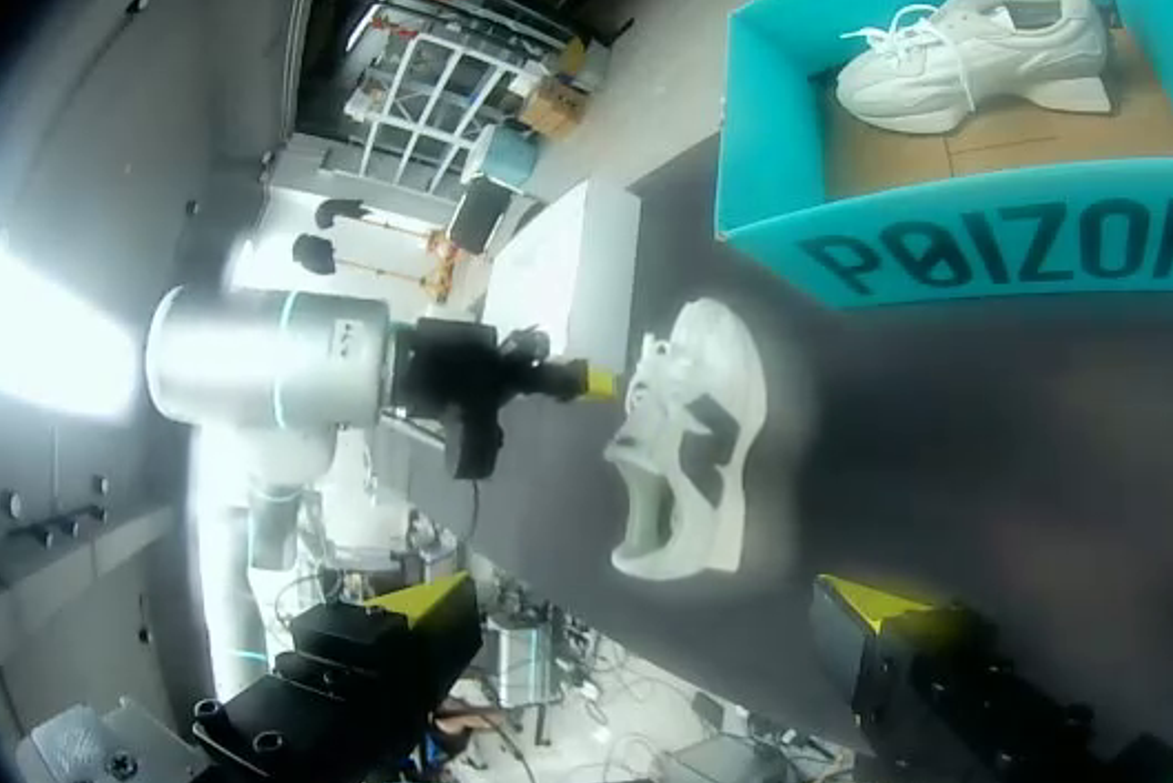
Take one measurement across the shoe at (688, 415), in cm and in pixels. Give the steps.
Actual span ≈ 28.4 cm
Endpoints: (660, 579), (709, 299)
Span in pixels = √((709 − 660)² + (579 − 299)²) = 284 px
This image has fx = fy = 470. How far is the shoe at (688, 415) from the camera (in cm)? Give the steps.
Depth = focal length × actual span ÷ span in pixels = 470 × 28.4 ÷ 284 = 47.0 cm
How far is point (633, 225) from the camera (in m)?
0.676
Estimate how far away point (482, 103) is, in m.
3.315
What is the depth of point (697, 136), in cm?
180.1
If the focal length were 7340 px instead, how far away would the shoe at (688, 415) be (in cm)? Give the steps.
Depth = focal length × actual span ÷ span in pixels = 7340 × 28.4 ÷ 284 = 734.0 cm
